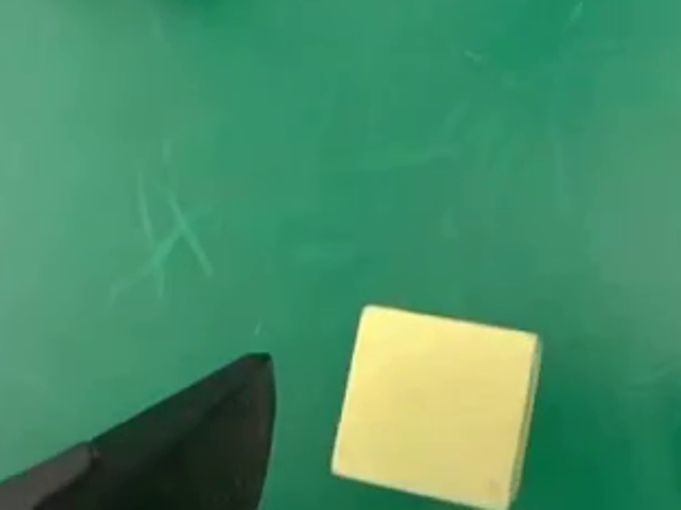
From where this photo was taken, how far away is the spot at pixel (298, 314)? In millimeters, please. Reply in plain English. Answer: The spot at pixel (298, 314) sits about 151 millimeters away.
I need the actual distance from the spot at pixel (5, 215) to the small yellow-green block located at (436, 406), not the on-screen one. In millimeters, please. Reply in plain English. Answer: Somewhere around 115 millimeters.
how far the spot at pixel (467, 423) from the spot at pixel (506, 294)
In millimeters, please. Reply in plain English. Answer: Around 29 millimeters, point to point.
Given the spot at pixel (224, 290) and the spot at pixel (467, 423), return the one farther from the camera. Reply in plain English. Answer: The spot at pixel (224, 290) lies farther out.
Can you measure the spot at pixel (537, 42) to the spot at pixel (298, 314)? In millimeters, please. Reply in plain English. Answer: approx 77 millimeters
